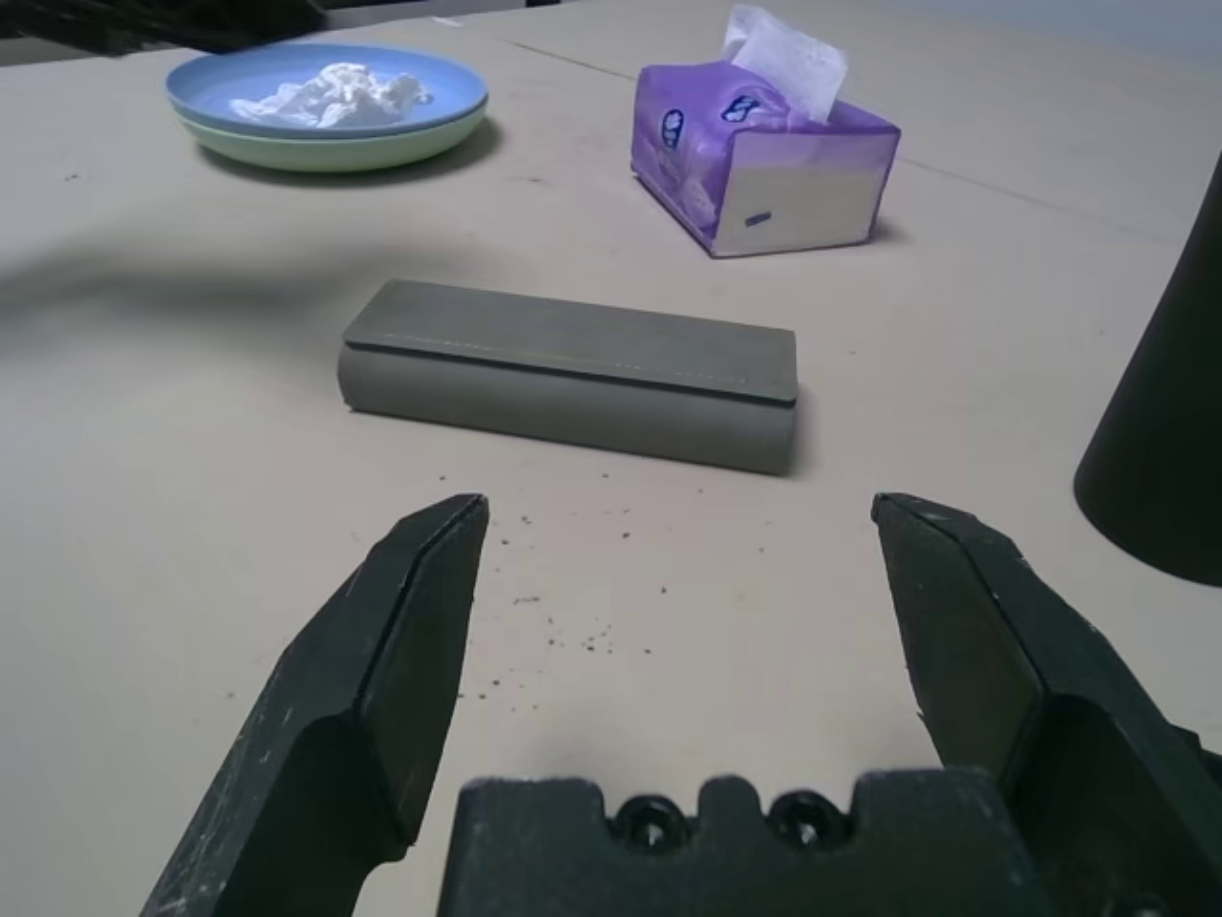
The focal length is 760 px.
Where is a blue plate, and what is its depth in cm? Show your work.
Position in the image: (201, 86)
Edge pixels: (168, 91), (487, 91)
Size in pixels = 487 - 168 = 319 px
Actual size: about 18.6 cm
Distance from the camera = focal length * actual size / size in pixels = 760 * 18.6 / 319 = 44.3 cm
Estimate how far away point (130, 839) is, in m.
0.14
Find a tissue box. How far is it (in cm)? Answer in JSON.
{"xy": [760, 180], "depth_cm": 36.0}
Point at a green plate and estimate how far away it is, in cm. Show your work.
Position in the image: (363, 153)
Edge pixels: (204, 145), (467, 137)
Size in pixels = sqrt((467 - 204)^2 + (145 - 137)^2) = 263 px
Actual size: about 14.8 cm
Distance from the camera = focal length * actual size / size in pixels = 760 * 14.8 / 263 = 42.8 cm
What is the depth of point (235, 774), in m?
0.07
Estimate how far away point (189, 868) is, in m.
0.06
